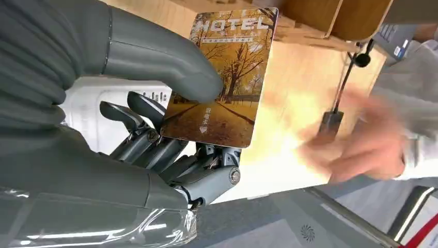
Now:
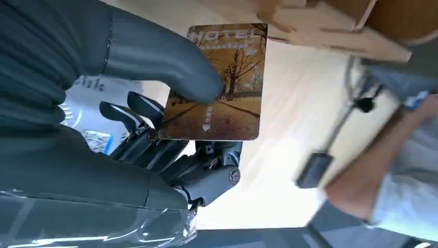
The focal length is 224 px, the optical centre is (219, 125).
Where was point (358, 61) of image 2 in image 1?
hidden
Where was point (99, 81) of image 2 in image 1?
hidden
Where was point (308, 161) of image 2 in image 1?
[321, 120]
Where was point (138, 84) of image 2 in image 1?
hidden
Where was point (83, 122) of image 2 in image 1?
hidden
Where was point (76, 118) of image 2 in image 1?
hidden
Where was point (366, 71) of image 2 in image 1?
hidden
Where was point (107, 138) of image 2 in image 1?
hidden
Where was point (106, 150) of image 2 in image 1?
hidden
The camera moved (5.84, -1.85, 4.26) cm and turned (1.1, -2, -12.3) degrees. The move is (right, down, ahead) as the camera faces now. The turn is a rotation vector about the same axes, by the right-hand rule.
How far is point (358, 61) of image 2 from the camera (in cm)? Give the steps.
In image 1: hidden, so can't triangulate
Depth by eye ≈ 29.9 cm
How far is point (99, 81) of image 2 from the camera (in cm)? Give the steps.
In image 1: hidden, so can't triangulate
Depth by eye ≈ 16.9 cm
